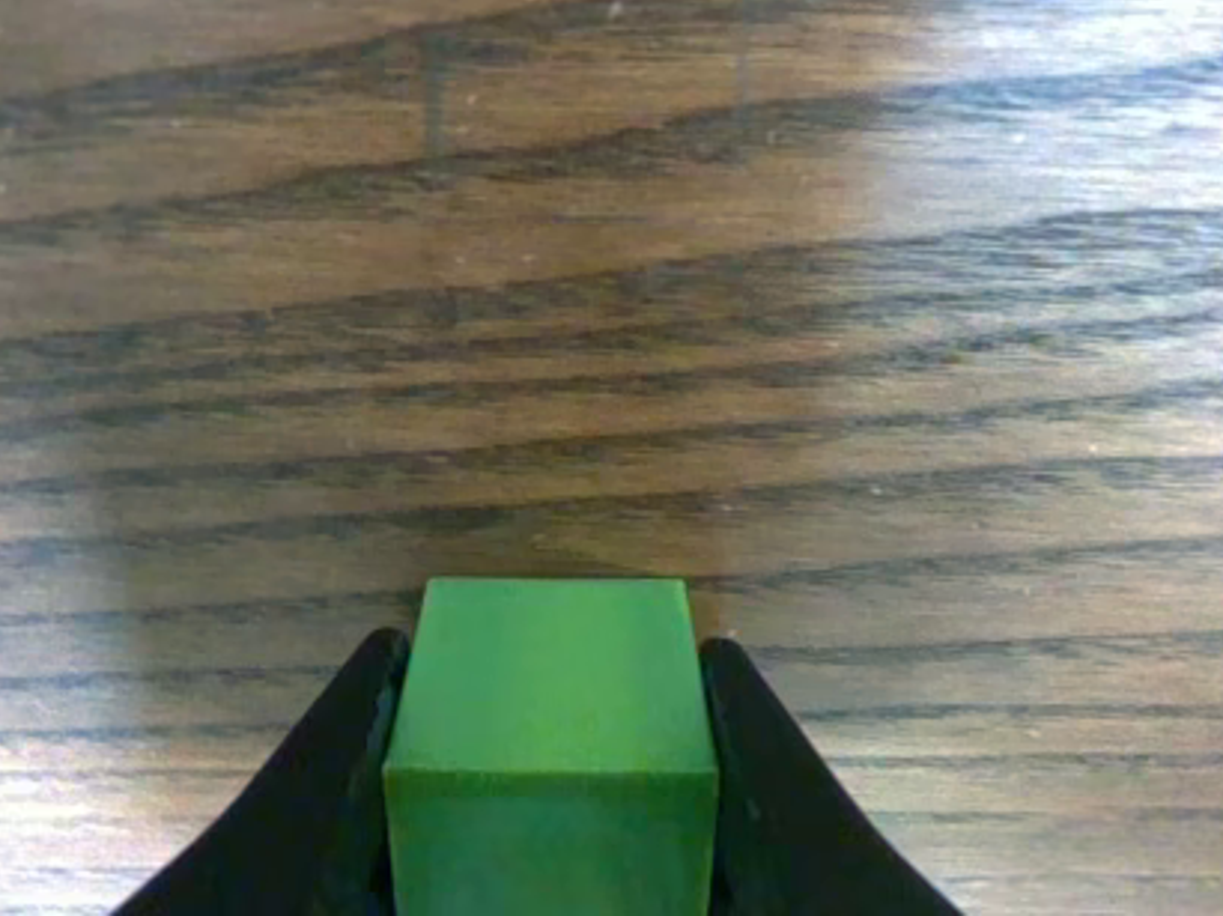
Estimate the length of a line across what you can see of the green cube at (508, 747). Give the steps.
Actual size: about 2.5 cm
Edge pixels: (392, 747), (711, 747)
Size in the image = 711 - 392 = 319 px
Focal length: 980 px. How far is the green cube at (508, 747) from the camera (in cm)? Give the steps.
Depth = focal length * actual size / size in the image = 980 * 2.5 / 319 = 7.7 cm
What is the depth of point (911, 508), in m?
0.093
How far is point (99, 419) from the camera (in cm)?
9.5
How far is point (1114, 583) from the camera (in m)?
0.095
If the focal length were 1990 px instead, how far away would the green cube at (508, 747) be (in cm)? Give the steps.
Depth = focal length * actual size / size in the image = 1990 * 2.5 / 319 = 15.6 cm
